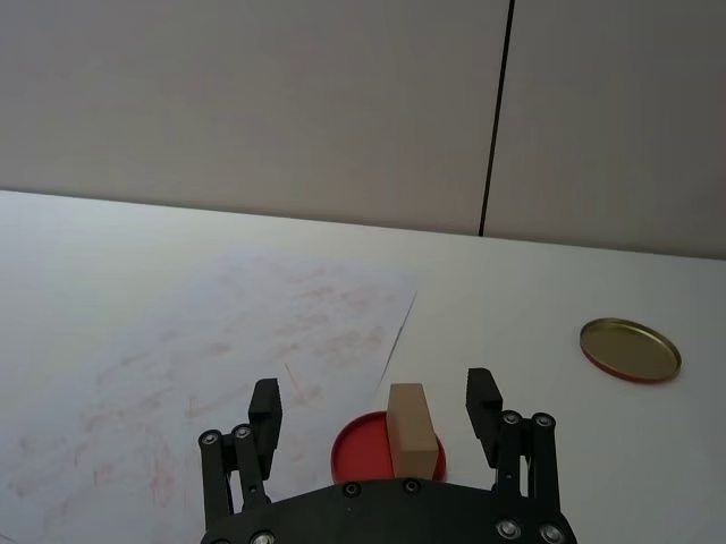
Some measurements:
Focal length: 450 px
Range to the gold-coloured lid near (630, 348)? Looks like 33 centimetres.
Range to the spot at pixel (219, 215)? Looks like 52 centimetres.
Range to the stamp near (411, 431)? Looks like 22 centimetres.
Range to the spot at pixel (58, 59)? Looks like 48 centimetres.
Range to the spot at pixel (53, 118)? Looks like 52 centimetres.
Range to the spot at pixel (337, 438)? Looks like 26 centimetres.
